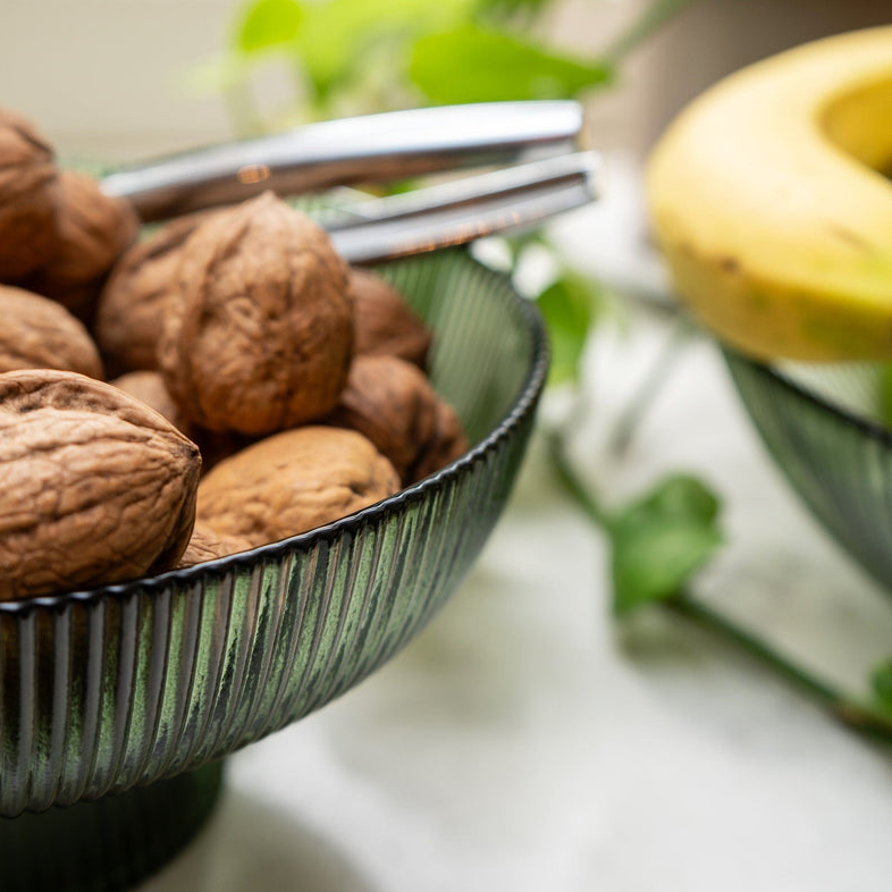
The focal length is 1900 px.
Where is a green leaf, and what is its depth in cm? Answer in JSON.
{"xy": [494, 68], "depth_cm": 43.8}
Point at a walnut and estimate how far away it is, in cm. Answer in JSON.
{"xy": [34, 490], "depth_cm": 25.9}
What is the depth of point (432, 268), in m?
0.379
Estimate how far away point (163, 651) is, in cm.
26.0
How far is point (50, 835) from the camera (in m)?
0.310
